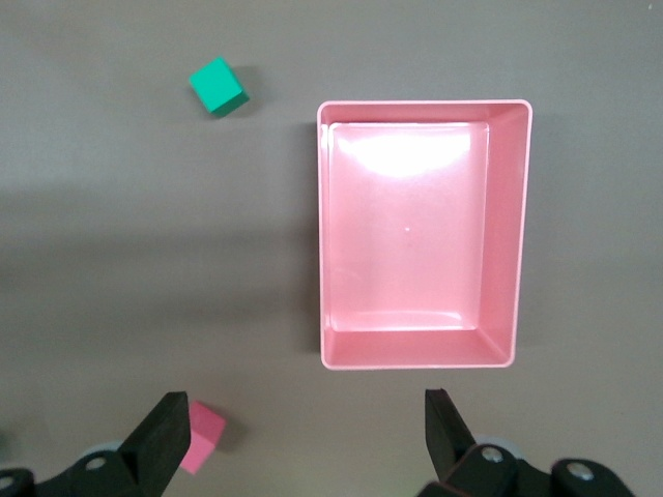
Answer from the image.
Prompt: how about the bin at 517,229, is it farther than 80 centimeters from the camera
[A] Yes [B] No
Response: B

Prompt: Compute the depth of point 375,88 in camera coordinates.
[A] 53.1 centimeters [B] 89.8 centimeters
Response: A

Prompt: Now find how far point 247,335 is from the bin at 517,229.
[A] 8.9 centimeters [B] 4.2 centimeters [C] 18.8 centimeters [D] 40.1 centimeters
Response: D

Prompt: I want to know how far point 509,58 is from the camera.
[A] 52.3 centimeters [B] 16.2 centimeters [C] 35.3 centimeters [D] 23.9 centimeters
Response: A

Prompt: Say the depth of point 247,335.
[A] 59.9 centimeters [B] 40.3 centimeters
Response: A

Prompt: Tell me the distance from the viewpoint to point 64,220.
[A] 107.0 centimeters [B] 56.9 centimeters [C] 16.1 centimeters [D] 30.2 centimeters
Response: B

Prompt: how far point 375,88 from point 153,143
[A] 59.7 centimeters [B] 114.6 centimeters [C] 16.2 centimeters [D] 31.1 centimeters
Response: D

Prompt: In this photo, does point 153,143 lie less than 28 centimeters from the point the shot was taken from?
[A] Yes [B] No
Response: B

